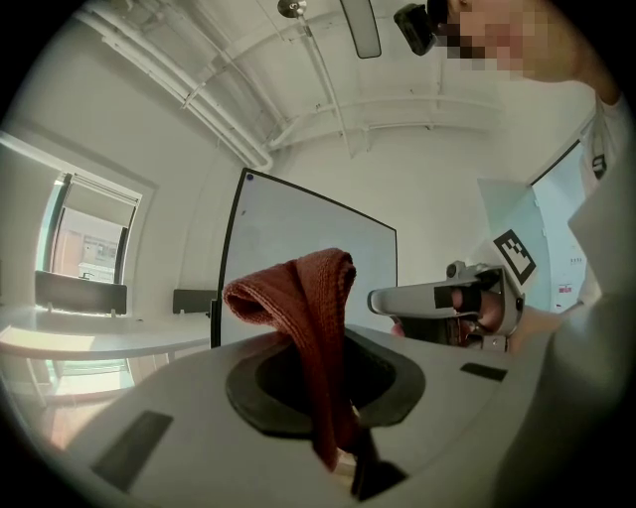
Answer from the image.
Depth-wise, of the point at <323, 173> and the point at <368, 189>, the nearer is the point at <368, 189>.
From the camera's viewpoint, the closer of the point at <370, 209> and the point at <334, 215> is the point at <334, 215>.
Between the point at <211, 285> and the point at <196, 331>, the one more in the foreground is the point at <196, 331>.
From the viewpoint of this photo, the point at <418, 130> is 1.66 m away.
